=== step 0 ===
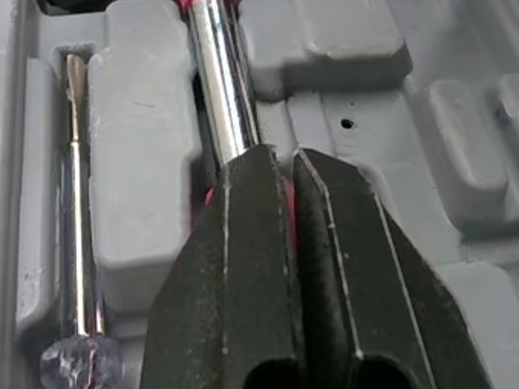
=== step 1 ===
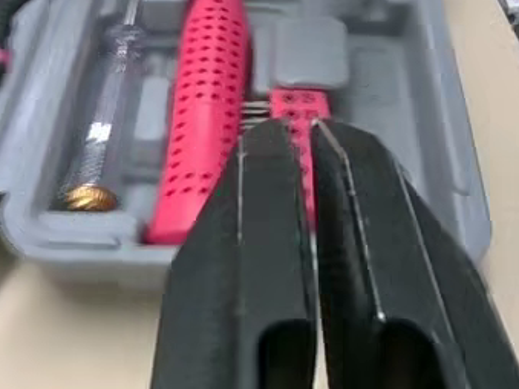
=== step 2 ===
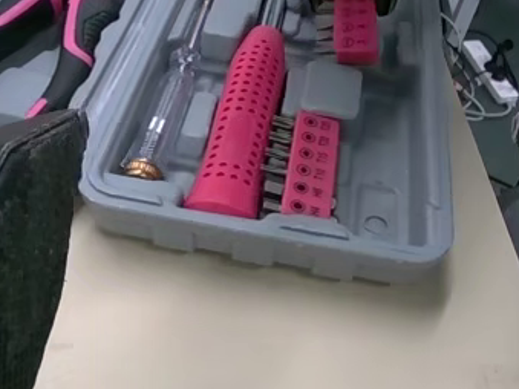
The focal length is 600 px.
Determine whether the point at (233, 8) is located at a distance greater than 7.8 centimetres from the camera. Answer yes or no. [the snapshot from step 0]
Yes
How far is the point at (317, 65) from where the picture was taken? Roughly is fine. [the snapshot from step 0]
Around 13 centimetres.
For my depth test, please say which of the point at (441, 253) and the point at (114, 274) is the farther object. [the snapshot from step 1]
My answer is the point at (114, 274).
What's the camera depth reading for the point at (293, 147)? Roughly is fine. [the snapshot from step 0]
Close to 12 centimetres.
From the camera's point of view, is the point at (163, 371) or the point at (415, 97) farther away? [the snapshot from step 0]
The point at (415, 97), it's more distant.
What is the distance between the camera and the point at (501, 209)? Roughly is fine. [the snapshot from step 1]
Maybe 17 centimetres.
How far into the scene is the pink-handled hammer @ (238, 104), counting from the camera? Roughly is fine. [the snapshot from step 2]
The depth is 22 centimetres.
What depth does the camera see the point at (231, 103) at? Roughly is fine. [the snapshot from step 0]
It's roughly 12 centimetres from the lens.
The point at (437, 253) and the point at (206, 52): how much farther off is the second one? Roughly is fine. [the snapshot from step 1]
By about 11 centimetres.
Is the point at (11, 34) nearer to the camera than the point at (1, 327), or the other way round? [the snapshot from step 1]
I'd say the point at (1, 327).
